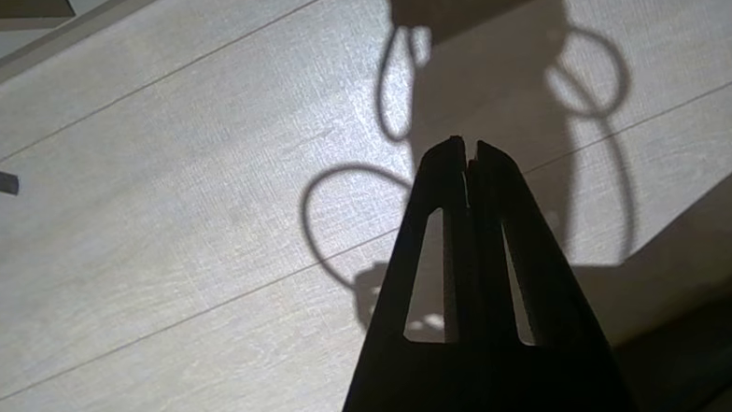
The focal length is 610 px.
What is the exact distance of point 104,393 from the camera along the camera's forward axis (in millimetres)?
610

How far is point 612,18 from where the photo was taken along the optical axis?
1.489 ft

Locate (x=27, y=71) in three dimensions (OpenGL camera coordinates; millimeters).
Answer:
(-275, 110, -514)

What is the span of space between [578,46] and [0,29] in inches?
15.44

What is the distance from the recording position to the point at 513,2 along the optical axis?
45.8 centimetres

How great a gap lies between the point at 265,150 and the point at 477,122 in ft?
0.582

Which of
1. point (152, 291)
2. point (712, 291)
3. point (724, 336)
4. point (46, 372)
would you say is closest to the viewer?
point (724, 336)

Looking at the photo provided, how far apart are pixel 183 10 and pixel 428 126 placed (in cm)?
21.4

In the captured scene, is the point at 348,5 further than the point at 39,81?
No

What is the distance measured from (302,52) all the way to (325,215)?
0.137m

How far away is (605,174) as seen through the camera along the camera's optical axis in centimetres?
49.3

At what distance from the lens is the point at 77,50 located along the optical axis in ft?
1.658

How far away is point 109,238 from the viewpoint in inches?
21.90

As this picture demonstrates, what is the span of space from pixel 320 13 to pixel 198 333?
1.016 ft

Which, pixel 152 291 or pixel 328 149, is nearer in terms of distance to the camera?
pixel 328 149

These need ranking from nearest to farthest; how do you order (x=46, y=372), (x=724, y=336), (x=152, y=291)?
(x=724, y=336)
(x=152, y=291)
(x=46, y=372)

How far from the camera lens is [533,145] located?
492mm

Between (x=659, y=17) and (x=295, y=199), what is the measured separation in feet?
1.077

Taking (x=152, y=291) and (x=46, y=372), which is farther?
(x=46, y=372)

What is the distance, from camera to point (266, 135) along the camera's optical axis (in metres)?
0.512

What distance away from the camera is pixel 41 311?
1.927ft

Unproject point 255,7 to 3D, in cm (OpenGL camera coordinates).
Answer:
(-8.5, 15.6, -48.0)

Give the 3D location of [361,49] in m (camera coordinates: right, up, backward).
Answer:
(-0.002, 0.125, -0.481)
